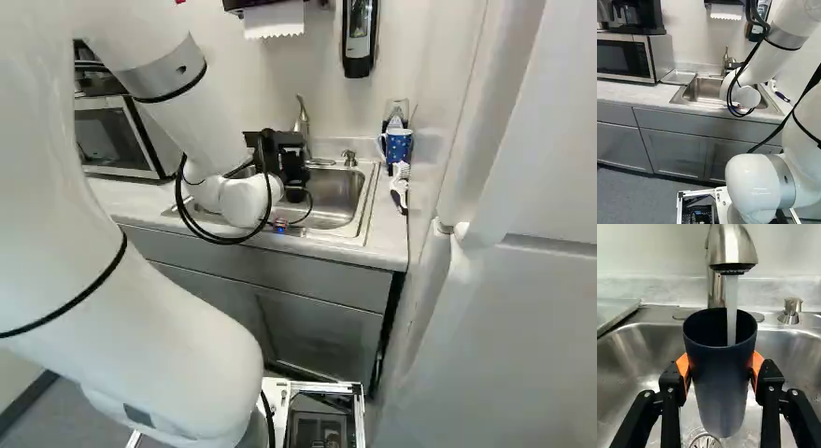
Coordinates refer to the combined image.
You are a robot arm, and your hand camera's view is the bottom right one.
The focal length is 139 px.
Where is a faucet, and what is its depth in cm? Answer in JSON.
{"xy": [731, 243], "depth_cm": 12.5}
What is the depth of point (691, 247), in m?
0.405
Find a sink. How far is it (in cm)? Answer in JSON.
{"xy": [807, 377], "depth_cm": 35.2}
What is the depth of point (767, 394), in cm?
11.7
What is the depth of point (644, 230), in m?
0.394
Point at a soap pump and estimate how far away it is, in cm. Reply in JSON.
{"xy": [791, 309], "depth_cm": 35.0}
